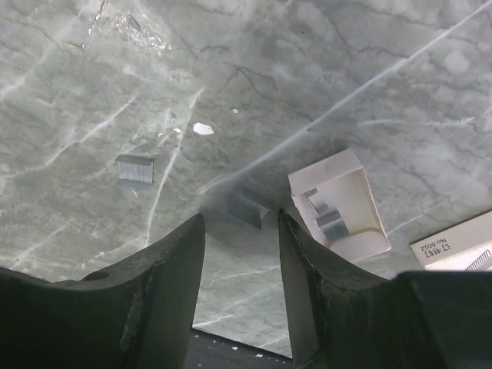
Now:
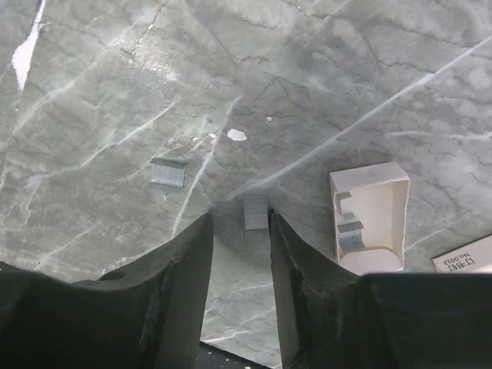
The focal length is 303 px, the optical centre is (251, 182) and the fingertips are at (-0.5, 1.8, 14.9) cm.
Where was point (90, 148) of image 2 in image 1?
[52, 147]
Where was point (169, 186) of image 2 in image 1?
[138, 182]
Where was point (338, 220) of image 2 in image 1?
[312, 214]
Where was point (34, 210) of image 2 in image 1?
[4, 210]
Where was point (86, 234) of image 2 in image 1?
[61, 231]
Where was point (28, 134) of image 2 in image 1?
out of view
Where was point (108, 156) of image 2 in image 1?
[71, 154]
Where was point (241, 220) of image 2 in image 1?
[217, 213]
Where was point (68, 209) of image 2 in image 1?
[39, 208]
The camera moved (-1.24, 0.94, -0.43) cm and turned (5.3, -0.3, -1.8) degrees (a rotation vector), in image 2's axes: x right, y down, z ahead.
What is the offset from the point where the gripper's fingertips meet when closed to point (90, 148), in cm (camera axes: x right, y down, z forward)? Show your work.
Same point in image 1: (52, 147)
Lens distortion: small
Corrected for the turn = (52, 147) rotated by (-5.3, 0.3, 1.8) degrees = (56, 169)
Shift in x = 56 - 90 = -34 px
Pixels from centre = 56 - 251 = -195 px
Depth = (focal length * move right - pixels from centre * move ahead) / shift = (303 * (-1.24) - (-195) * (-0.43)) / (-34) = (-375.72 - 83.85) / (-34) = -459.57 / (-34) = 13.5 cm
Right of the camera = (x - centre x) * depth / focal length = (90 - 251) * 13.5 / 303 = -7.2 cm
Down from the camera = (y - centre y) * depth / focal length = (148 - 182) * 13.5 / 303 = -1.5 cm
Offset = (right, down, depth) - fingertips = (-7.2, -1.5, 13.5) - (-0.5, 1.8, 14.9) = (-6.7, -3.3, -1.4) cm
Would closing now pinch that exact spot? no
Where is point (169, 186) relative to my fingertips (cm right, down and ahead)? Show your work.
Same point in image 1: (138, 182)
Lens distortion: small
Corrected for the turn = (138, 182) rotated by (-5.3, 0.3, 1.8) degrees = (139, 207)
Shift in x = 139 - 169 = -30 px
Pixels from centre = 139 - 251 = -112 px
Depth = (focal length * move right - pixels from centre * move ahead) / shift = (303 * (-1.24) - (-112) * (-0.43)) / (-30) = (-375.72 - 48.16) / (-30) = -423.88 / (-30) = 14.1 cm
Right of the camera = (x - centre x) * depth / focal length = (169 - 251) * 14.1 / 303 = -3.8 cm
Down from the camera = (y - centre y) * depth / focal length = (186 - 182) * 14.1 / 303 = 0.2 cm
Offset = (right, down, depth) - fingertips = (-3.8, 0.2, 14.1) - (-0.5, 1.8, 14.9) = (-3.3, -1.6, -0.8) cm
Would closing now pinch that exact spot? maybe
